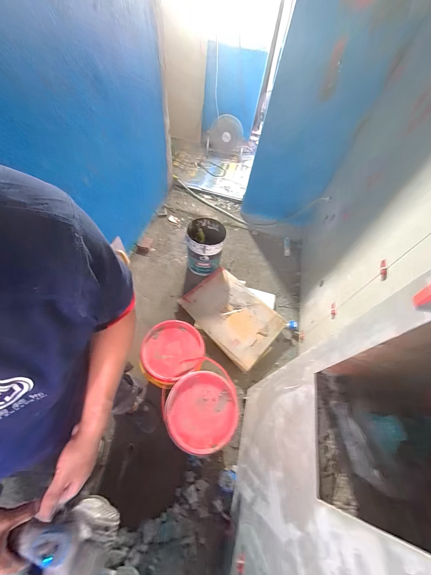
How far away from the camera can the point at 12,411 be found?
221 millimetres

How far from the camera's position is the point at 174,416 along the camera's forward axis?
91.3cm

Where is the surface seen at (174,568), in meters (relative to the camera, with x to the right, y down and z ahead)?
(-0.176, 1.196, 0.930)

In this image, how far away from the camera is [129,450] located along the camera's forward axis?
114.1cm

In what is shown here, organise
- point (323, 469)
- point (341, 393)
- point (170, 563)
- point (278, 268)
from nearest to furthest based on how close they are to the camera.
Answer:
point (323, 469), point (341, 393), point (170, 563), point (278, 268)

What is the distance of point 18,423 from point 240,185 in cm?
251.7

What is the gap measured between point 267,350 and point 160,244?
1270mm

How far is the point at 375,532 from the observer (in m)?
0.318

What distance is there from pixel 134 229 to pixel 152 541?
6.736ft

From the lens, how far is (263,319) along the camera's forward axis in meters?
1.549

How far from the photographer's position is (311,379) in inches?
24.50

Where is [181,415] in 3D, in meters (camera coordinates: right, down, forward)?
(-0.146, 0.542, 0.922)

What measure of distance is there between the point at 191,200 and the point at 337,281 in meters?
1.564

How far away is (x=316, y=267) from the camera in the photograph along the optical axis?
175.7 cm

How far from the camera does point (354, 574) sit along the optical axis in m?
0.332

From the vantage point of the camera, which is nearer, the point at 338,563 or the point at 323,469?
the point at 338,563

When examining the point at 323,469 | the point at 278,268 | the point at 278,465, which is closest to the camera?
the point at 323,469

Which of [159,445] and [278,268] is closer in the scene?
[159,445]

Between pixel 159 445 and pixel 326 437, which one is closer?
pixel 326 437

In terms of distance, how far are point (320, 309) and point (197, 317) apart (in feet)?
2.639

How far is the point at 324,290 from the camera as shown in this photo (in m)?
1.394

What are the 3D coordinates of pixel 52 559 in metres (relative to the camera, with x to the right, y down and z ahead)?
(-0.269, 0.449, 0.360)

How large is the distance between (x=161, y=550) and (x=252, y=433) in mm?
611
